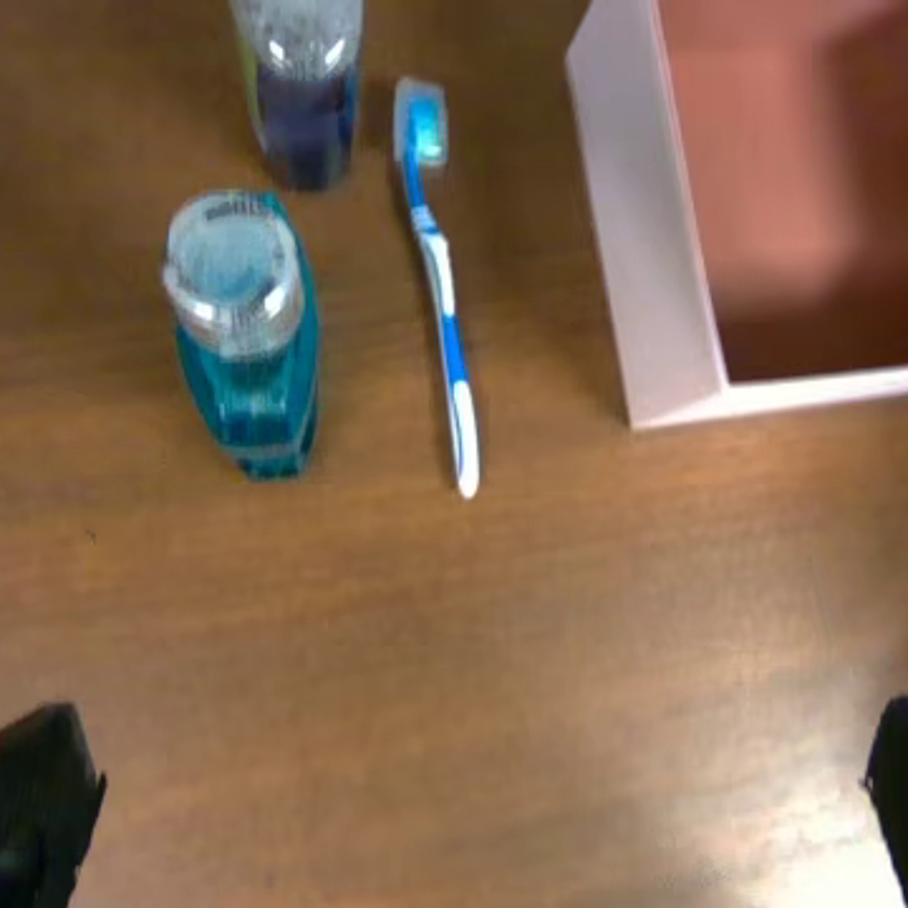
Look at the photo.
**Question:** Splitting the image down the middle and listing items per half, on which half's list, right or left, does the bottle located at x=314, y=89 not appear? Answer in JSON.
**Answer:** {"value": "right"}

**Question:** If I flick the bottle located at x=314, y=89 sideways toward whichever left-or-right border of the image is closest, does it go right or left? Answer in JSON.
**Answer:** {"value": "left"}

